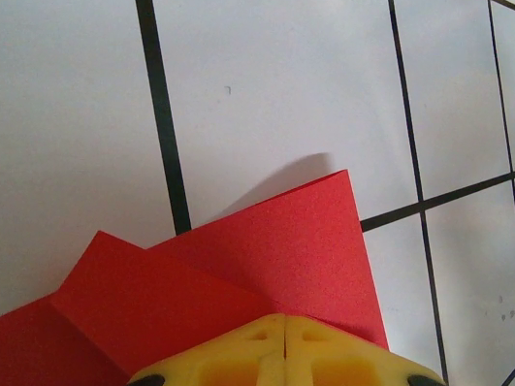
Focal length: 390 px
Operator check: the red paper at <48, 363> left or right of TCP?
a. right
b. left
b.
